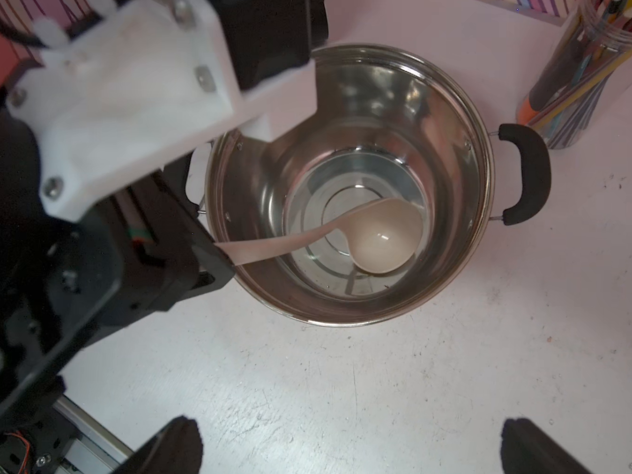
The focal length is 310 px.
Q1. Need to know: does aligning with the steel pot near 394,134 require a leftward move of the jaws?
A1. no

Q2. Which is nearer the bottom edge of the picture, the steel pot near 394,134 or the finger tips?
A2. the finger tips

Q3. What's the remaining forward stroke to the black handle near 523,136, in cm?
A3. approximately 22.4 cm

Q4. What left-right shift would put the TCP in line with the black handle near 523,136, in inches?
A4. right: 5.6 in

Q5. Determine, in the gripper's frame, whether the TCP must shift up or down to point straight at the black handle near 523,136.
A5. up

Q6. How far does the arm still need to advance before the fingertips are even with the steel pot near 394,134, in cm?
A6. approximately 33.8 cm

